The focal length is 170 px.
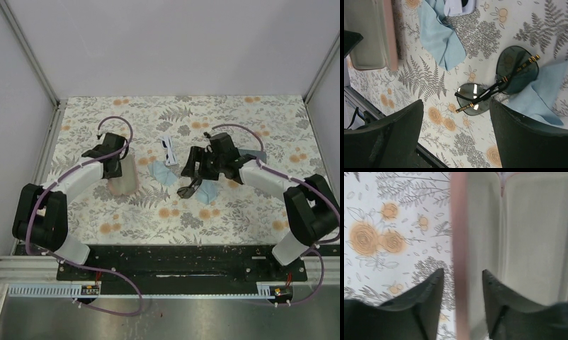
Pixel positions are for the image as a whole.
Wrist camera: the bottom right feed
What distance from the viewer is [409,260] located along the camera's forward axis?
0.223 m

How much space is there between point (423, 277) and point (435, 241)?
0.171 ft

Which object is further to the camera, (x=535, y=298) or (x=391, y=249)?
(x=391, y=249)

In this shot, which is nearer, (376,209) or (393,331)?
(393,331)

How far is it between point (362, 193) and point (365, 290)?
13.4 cm

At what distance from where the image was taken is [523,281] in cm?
19.5

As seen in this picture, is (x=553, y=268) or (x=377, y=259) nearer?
(x=553, y=268)

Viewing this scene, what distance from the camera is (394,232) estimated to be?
21.7 centimetres

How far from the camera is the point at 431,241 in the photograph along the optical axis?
209 millimetres

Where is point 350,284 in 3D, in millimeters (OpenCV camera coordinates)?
(-153, 41, 256)

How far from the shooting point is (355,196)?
21.5 cm

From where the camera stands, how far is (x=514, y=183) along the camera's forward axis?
170mm

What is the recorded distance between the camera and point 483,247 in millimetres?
170

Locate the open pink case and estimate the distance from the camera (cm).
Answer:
(534,231), 17.8 cm

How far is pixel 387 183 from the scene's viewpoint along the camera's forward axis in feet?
0.660

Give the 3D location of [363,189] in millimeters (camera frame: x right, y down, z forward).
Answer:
(-113, -82, 210)

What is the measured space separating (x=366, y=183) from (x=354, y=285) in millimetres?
145

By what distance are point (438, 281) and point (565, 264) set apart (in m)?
0.148
